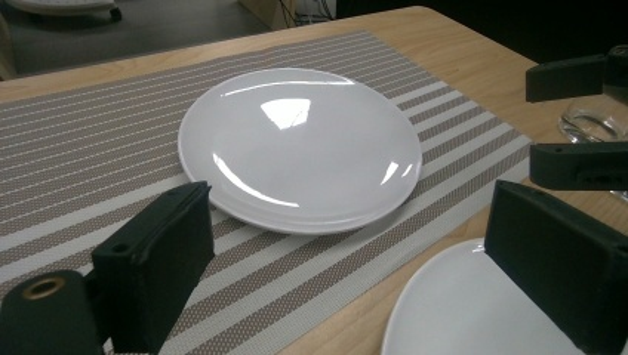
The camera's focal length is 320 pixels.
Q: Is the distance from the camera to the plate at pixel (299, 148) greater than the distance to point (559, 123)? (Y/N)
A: N
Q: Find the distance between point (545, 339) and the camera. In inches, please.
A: Approx. 7.6 inches
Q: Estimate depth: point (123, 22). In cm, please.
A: Approx. 158.2 centimeters
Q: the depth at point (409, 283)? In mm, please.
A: Approx. 184 millimeters
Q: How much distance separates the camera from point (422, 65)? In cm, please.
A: Approx. 41.4 centimeters
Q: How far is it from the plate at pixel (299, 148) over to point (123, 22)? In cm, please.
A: Approx. 176.9 centimeters
